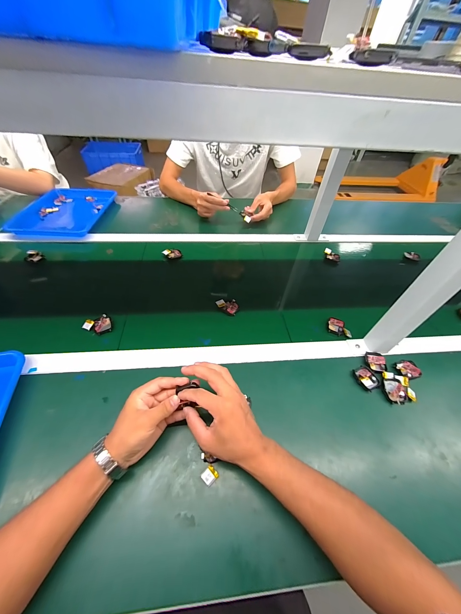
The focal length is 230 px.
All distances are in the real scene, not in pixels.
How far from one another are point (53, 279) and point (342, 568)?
1.371 metres

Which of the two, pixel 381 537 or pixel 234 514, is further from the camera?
pixel 234 514

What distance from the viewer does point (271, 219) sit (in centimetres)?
98.0

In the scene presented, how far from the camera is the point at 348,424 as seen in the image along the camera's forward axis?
1.312 ft

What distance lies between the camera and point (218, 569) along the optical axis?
278mm

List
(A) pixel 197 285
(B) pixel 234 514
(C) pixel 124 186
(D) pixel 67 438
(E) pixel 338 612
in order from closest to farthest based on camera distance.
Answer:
1. (B) pixel 234 514
2. (D) pixel 67 438
3. (E) pixel 338 612
4. (A) pixel 197 285
5. (C) pixel 124 186

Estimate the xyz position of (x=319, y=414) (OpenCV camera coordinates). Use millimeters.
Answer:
(160, 193, 408)

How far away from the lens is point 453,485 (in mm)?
344

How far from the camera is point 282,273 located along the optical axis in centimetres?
129.2

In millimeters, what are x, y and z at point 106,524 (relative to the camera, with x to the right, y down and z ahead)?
(-159, 280, 292)

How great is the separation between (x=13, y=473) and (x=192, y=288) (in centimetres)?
86.9

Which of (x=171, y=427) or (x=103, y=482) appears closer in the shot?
(x=103, y=482)

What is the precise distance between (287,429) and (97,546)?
0.967 ft

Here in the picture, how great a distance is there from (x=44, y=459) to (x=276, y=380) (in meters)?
0.393

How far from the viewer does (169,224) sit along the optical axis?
80.5 centimetres

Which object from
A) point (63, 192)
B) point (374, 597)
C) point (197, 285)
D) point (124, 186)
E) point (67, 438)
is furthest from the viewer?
point (124, 186)

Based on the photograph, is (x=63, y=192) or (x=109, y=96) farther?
(x=63, y=192)

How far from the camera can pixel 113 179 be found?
2.005 metres

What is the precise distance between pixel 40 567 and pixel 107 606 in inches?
3.40

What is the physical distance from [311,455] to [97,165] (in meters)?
2.742

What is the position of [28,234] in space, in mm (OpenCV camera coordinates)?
(-640, -231, 719)

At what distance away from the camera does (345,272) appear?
92.2 centimetres

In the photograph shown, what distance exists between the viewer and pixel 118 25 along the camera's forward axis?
5.58 inches
